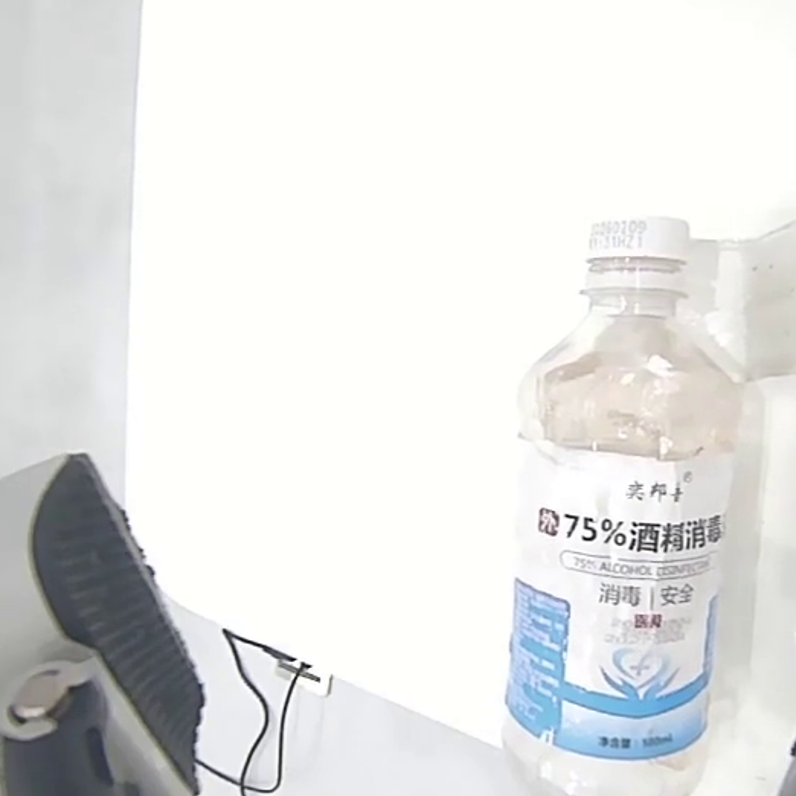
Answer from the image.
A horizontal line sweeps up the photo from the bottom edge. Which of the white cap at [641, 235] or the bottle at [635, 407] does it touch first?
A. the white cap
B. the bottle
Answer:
B.
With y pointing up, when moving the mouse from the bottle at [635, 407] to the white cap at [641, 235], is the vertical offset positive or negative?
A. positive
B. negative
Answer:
A.
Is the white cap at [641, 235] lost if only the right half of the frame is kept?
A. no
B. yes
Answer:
A.
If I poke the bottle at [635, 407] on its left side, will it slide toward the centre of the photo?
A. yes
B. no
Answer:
B.
